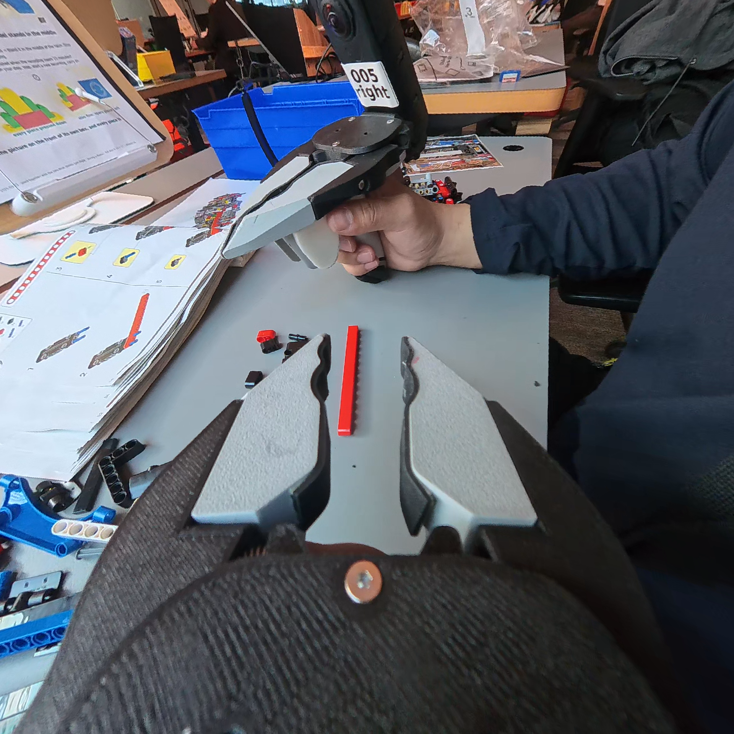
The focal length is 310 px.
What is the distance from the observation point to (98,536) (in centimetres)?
16.0

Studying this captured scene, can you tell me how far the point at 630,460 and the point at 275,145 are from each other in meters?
0.60

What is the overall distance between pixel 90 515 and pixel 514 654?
224 mm

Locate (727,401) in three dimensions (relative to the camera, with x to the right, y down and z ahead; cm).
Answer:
(14.6, 1.4, 12.5)

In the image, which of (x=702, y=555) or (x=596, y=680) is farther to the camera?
(x=702, y=555)

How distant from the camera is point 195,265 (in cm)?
30.9

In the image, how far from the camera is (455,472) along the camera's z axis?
0.07 metres

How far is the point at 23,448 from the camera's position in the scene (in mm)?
209

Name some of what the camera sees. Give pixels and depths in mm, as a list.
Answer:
- black pin (297, 337): 261 mm
- small red-and-black connector (266, 340): 257 mm
- open instruction booklet (99, 317): 283 mm
- grey table (457, 317): 268 mm
- blue bin (278, 127): 473 mm
- long red toothed beam (348, 381): 222 mm

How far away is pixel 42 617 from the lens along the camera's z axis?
143mm

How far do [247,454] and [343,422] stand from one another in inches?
4.90

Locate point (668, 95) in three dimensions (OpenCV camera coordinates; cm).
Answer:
(73.2, -66.0, 74.9)

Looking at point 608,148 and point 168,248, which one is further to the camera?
point 608,148

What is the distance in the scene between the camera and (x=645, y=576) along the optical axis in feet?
0.46

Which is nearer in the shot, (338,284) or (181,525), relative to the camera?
(181,525)

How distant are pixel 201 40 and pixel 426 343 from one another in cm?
518.6

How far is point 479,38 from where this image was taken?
66.8 centimetres

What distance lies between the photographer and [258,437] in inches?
3.18
